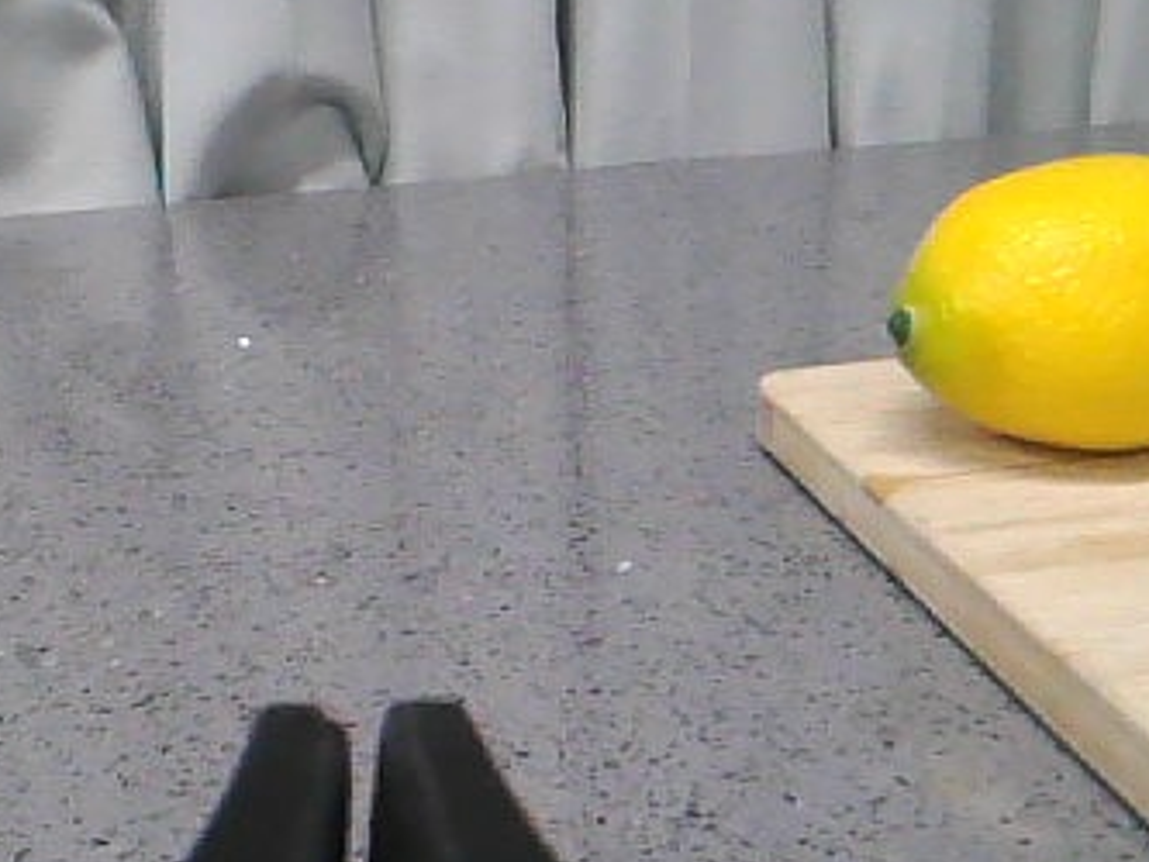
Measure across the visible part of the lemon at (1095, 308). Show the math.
Real size ≈ 6.2 cm
Opposite edges: (1079, 444), (1115, 157)
Size in pixels = √((1115 − 1079)² + (444 − 157)²) = 289 px
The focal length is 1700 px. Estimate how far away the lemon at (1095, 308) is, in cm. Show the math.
Distance = focal length × real size / size in pixels = 1700 × 6.2 / 289 = 36.5 cm
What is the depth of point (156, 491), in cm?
43.0
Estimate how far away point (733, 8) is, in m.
0.74
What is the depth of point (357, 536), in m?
0.40
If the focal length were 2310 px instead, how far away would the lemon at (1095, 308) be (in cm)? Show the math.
Distance = focal length × real size / size in pixels = 2310 × 6.2 / 289 = 49.6 cm
